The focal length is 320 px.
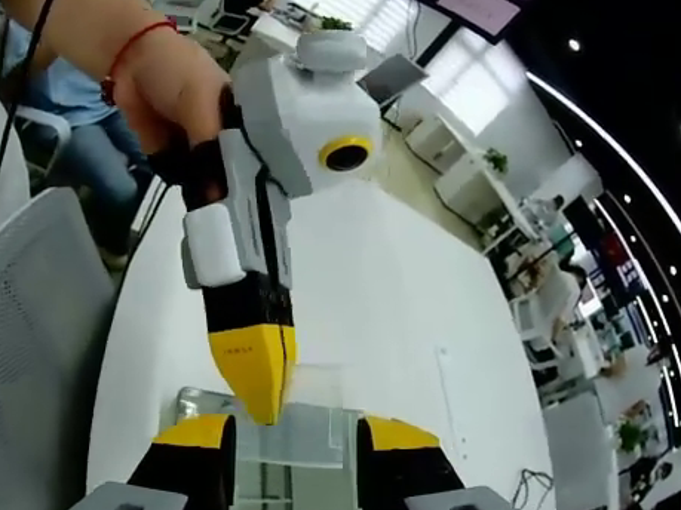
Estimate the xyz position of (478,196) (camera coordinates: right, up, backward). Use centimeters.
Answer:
(182.7, 78.3, -381.3)

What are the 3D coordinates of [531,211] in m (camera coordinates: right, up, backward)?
(2.561, 0.615, -3.597)

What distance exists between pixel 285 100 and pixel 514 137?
6322 mm

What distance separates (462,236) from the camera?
366.1cm

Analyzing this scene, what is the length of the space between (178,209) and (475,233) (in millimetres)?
4309

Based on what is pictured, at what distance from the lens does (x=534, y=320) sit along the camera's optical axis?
1815 mm

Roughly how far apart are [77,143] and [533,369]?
2.704 meters

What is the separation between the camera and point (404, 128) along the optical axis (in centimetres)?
492.3

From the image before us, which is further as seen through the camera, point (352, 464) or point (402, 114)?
point (402, 114)

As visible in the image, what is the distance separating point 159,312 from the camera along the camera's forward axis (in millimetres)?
314

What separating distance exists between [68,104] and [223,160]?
2.979 ft

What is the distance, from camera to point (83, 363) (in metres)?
0.230

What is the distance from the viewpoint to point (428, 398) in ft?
1.674

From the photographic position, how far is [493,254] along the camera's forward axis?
387.1 cm

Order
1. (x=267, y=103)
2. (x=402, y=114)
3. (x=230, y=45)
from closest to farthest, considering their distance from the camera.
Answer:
(x=267, y=103), (x=230, y=45), (x=402, y=114)

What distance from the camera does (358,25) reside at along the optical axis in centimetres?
380.1

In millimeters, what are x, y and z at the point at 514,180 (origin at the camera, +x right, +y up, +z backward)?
(3538, 1542, -5541)

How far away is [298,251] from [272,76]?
0.410m

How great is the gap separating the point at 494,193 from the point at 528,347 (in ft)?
8.347

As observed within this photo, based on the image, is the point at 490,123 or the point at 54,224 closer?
the point at 54,224

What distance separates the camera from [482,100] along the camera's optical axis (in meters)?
4.578

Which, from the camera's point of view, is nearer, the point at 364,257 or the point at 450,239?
the point at 364,257

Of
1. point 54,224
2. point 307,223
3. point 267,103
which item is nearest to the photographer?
point 267,103
